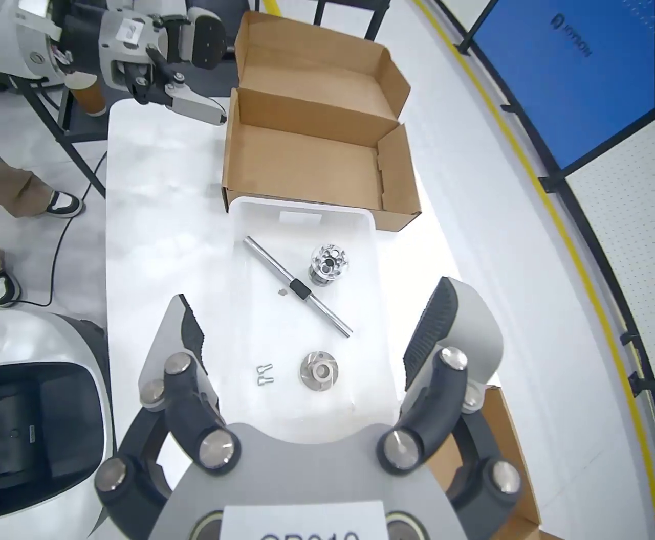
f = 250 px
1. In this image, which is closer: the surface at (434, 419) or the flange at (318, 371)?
The surface at (434, 419)
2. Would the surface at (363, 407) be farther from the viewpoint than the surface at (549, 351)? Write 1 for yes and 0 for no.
0
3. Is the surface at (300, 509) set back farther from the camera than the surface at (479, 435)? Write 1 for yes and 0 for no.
0
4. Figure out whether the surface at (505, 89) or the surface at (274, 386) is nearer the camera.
The surface at (274, 386)
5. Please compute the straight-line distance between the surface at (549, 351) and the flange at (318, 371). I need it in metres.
1.334 m
